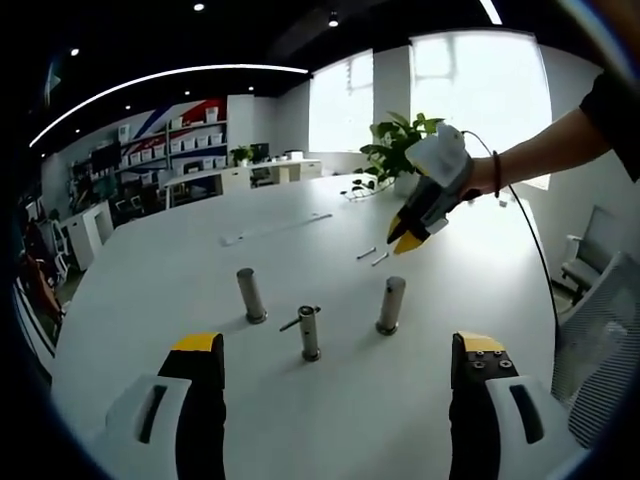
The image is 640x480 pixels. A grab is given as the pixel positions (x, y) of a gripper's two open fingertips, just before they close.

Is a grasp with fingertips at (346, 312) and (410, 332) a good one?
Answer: No

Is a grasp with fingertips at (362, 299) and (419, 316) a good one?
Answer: Yes

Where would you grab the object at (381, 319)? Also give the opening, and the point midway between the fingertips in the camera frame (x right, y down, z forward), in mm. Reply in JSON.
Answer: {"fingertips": [[371, 303], [410, 306]], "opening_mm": 41, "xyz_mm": [59, 63, 204]}

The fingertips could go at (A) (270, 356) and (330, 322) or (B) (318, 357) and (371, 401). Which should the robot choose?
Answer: A

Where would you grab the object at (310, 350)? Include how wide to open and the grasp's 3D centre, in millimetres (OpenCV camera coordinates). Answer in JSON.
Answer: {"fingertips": [[291, 317], [324, 357]], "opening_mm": 55, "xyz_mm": [-23, 80, 170]}

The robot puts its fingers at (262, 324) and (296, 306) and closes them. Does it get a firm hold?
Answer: No

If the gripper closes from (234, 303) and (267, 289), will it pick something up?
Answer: Yes

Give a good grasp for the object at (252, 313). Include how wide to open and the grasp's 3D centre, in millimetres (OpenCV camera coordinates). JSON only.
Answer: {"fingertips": [[233, 300], [269, 291]], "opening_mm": 42, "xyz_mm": [-90, 58, 215]}

